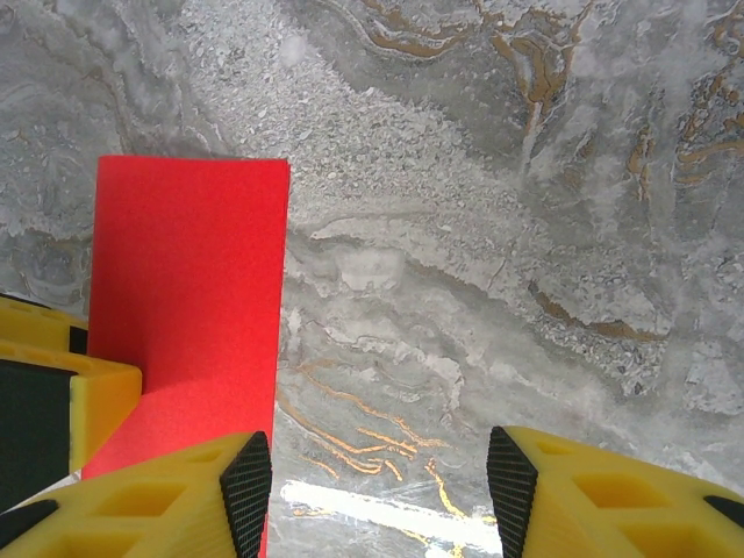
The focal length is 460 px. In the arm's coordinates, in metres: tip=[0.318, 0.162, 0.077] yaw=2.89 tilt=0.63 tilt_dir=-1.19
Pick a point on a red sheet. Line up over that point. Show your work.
Red sheet: at (190, 233)
Going straight down, the gripper lands at: (453, 394)
Error right in the picture ≈ -0.105 m
Error up in the picture ≈ 0.061 m
Picture right, in the arm's axes = (cos(yaw), sin(yaw)) = (cos(2.89), sin(2.89)) = (-0.969, 0.249)
Picture up, in the arm's axes = (-sin(yaw), cos(yaw)) = (-0.249, -0.969)
Move = error right × picture right + error up × picture up = -0.105 × (-0.969, 0.249) + 0.061 × (-0.249, -0.969) = (0.087, -0.085) m
Goal = tip + move = (0.318, 0.162) + (0.087, -0.085) = (0.405, 0.077) m
Distance to move = √(0.087² + (-0.085)²) = 0.122 m
Lined up already (within 0.02 m)? 0.122 ≥ 0.02, so no
